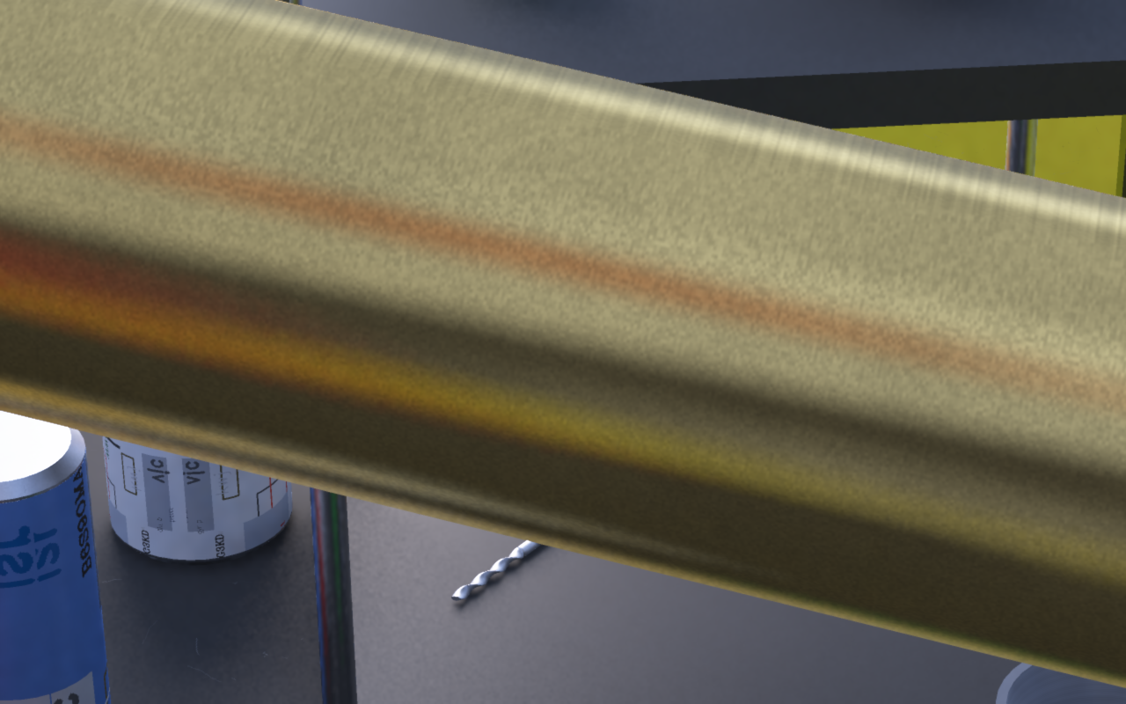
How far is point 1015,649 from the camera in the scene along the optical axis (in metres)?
0.468

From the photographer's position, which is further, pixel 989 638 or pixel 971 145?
pixel 971 145

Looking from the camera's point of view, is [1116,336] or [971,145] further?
[971,145]

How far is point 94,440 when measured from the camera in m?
1.283

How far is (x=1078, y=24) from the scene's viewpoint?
0.954 m

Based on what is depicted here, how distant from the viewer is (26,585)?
102.4 cm

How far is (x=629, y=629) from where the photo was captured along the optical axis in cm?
114.2

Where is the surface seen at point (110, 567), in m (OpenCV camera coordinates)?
(-0.162, 0.077, 1.209)

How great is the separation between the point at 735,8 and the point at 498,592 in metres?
0.276

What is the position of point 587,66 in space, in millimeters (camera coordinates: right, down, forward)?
(7, -79, 934)

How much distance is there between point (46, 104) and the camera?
0.459 metres

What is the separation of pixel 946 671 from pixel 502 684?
0.146m

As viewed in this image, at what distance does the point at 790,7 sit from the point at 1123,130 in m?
2.250

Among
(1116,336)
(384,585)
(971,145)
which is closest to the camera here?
(1116,336)

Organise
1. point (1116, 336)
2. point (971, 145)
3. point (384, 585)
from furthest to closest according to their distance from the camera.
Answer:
point (971, 145), point (384, 585), point (1116, 336)

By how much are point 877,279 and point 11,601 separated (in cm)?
61.8

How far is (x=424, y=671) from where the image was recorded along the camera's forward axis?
1.122 m

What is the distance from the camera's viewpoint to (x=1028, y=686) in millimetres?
998

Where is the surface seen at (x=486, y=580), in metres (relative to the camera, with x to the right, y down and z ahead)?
(-0.026, 0.079, 1.165)

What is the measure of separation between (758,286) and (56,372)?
0.099m

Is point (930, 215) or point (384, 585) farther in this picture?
point (384, 585)

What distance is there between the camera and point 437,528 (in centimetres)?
119.7

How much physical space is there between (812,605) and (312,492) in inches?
20.34
